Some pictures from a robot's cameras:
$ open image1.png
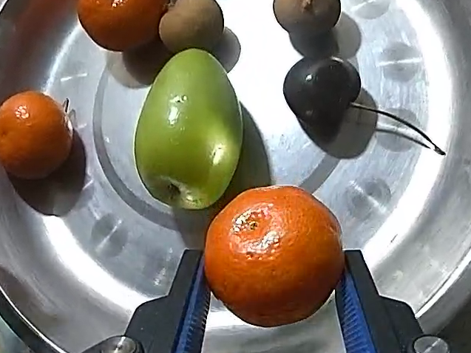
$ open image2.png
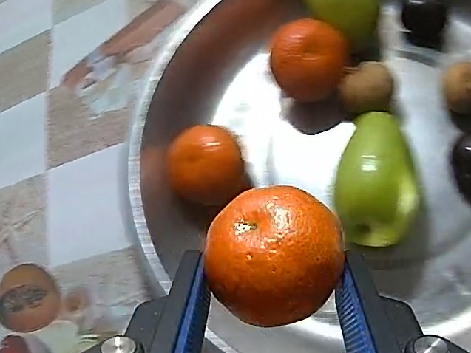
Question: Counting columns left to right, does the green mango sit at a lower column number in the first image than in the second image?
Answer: Yes.

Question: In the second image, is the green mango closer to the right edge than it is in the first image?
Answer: Yes.

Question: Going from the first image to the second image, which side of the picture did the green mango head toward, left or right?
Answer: Right.

